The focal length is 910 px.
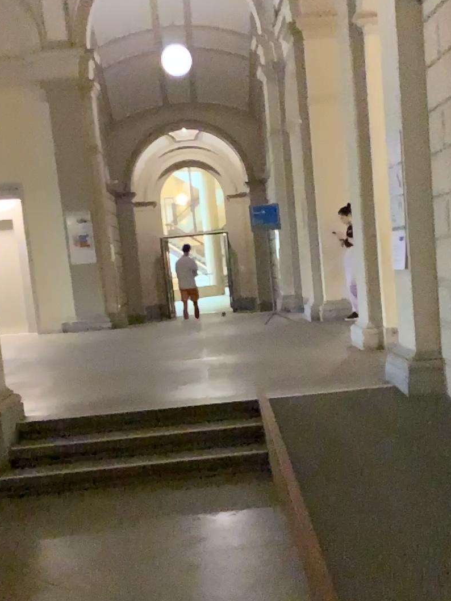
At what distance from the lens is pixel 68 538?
193 inches

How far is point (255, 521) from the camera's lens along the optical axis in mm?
4843

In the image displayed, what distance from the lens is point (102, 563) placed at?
4430 millimetres

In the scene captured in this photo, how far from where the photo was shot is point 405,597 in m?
3.41
